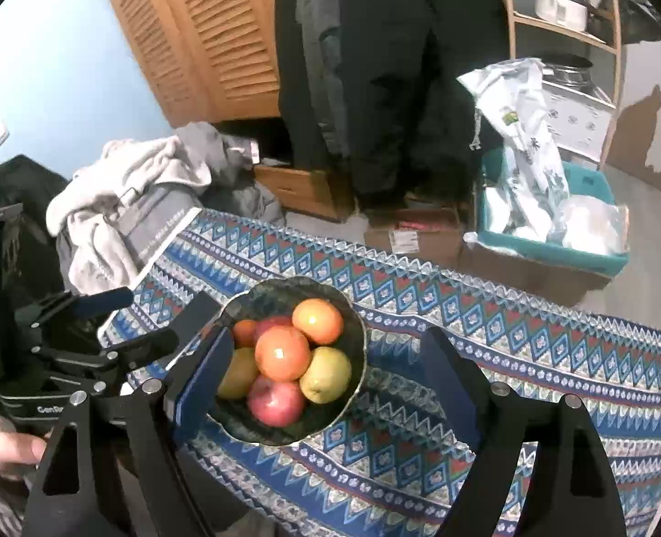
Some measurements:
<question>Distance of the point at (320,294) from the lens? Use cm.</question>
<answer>39.7cm</answer>
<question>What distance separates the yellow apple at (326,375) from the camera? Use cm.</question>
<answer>29.9cm</answer>
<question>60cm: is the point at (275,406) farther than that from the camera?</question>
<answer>no</answer>
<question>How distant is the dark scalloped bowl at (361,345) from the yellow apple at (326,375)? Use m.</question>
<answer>0.056m</answer>
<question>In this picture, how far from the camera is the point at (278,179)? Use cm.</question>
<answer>98.0cm</answer>
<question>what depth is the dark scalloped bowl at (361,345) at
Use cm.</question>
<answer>32.5cm</answer>
